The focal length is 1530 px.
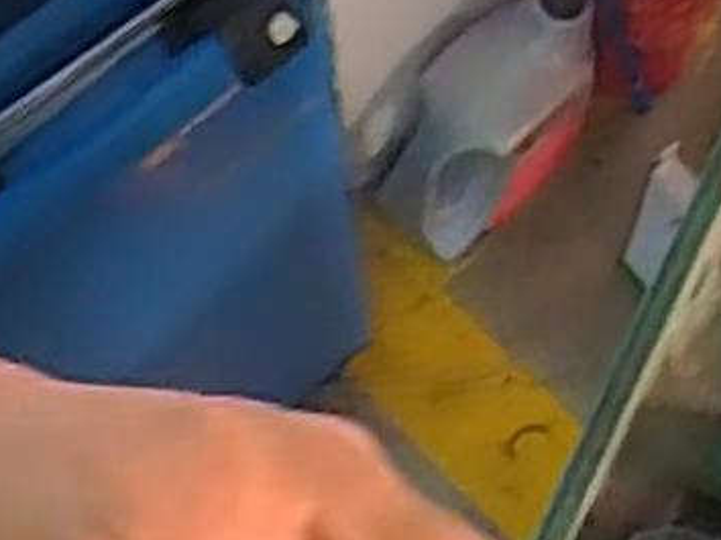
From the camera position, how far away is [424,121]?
4.603 ft

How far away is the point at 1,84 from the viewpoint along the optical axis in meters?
0.69

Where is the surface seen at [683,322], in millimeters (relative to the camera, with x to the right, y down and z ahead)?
(105, 17, 489)

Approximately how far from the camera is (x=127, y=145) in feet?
2.30

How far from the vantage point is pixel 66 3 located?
0.68 meters

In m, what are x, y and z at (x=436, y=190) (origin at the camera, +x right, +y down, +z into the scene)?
(0.074, -0.077, 1.473)

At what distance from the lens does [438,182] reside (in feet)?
4.79

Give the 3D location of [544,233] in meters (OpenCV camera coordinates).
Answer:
(0.196, -0.039, 1.618)

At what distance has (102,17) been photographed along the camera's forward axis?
0.70 meters

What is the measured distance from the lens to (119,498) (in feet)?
0.89

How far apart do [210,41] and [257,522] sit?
0.41 metres

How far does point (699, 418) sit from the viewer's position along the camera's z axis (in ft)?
1.62

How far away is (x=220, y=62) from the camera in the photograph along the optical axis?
668 mm

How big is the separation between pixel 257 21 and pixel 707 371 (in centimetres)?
26.6
